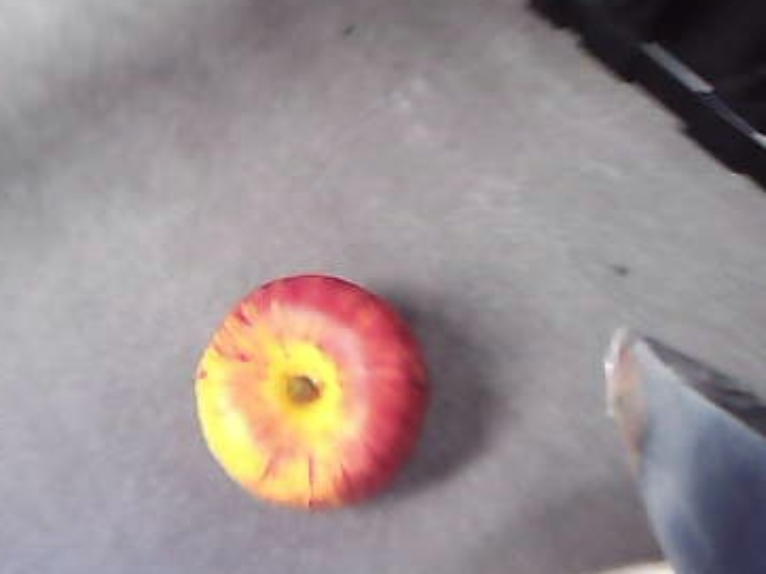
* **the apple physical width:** 6.5 cm
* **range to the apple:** 27.3 cm
